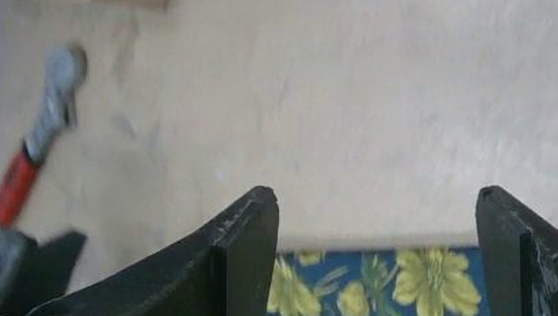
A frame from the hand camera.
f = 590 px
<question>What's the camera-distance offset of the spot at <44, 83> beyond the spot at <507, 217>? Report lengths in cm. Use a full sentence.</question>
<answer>Subtracting the depth of the spot at <507, 217> from that of the spot at <44, 83> gives 47.2 cm.</answer>
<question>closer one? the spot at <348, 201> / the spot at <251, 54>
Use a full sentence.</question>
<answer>Weighing the spot at <348, 201> against the spot at <251, 54> for camera distance, the nearer is the spot at <348, 201>.</answer>
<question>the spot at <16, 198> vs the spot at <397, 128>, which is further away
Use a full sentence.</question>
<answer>As for the spot at <16, 198> and the spot at <397, 128>, the farther away is the spot at <16, 198>.</answer>
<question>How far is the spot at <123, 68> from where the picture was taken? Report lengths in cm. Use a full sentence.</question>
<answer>The range from the camera to the spot at <123, 68> is 46.7 cm.</answer>
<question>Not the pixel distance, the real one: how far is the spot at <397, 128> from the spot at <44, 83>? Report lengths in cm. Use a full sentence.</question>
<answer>The straight-line distance between the spot at <397, 128> and the spot at <44, 83> is 41.9 cm.</answer>
